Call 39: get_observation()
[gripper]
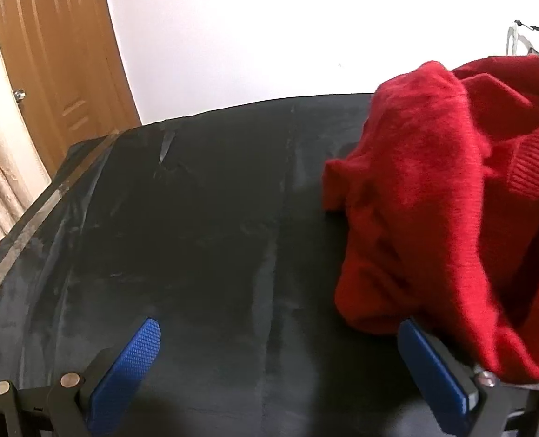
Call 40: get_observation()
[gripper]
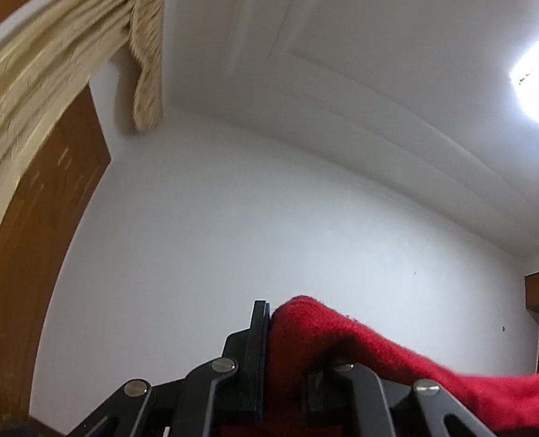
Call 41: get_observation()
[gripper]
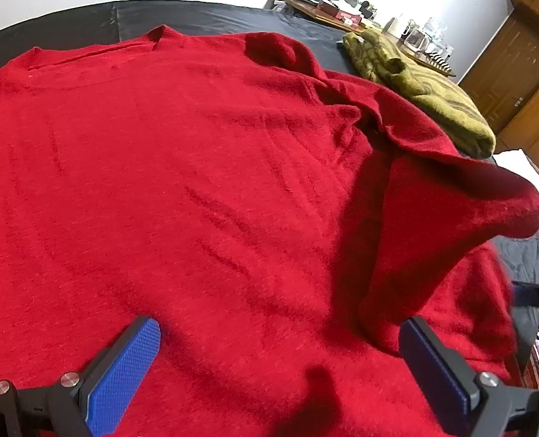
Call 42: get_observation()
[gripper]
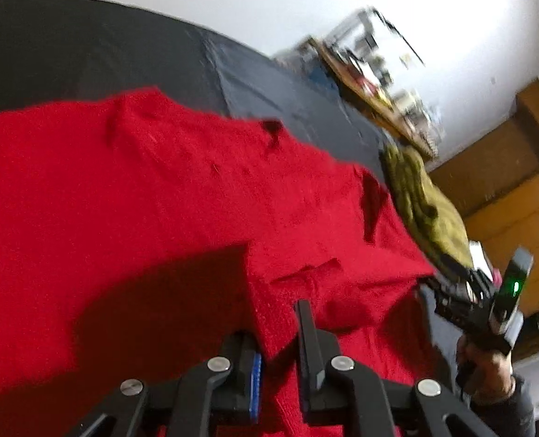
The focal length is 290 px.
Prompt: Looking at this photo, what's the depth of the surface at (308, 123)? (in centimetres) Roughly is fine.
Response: 41cm.

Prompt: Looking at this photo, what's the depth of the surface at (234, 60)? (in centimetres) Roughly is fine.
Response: 37cm.

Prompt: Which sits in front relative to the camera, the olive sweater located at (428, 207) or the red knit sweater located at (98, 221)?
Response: The red knit sweater.

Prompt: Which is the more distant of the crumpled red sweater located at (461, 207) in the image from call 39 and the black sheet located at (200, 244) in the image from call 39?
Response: The black sheet.

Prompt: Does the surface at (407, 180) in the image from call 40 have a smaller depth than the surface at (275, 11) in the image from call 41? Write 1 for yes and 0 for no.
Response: 0

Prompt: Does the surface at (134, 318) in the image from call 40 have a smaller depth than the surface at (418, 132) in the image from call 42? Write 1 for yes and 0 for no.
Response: 1

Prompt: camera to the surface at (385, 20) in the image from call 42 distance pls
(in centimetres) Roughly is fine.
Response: 143cm.

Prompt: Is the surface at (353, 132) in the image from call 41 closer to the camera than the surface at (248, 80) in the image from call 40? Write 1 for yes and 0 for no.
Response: 1

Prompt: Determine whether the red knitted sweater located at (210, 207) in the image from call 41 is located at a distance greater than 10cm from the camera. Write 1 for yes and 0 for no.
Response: 1

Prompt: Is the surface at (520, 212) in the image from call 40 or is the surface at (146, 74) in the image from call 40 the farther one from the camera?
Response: The surface at (520, 212) in the image from call 40.

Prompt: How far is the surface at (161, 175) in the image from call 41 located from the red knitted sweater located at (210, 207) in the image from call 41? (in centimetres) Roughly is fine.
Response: 4cm.

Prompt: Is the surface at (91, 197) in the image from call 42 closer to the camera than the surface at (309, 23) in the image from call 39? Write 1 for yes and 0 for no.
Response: 1

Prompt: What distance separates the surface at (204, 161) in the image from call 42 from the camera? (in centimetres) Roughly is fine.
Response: 22cm.

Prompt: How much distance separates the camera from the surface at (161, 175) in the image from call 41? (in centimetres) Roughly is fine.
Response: 16cm.

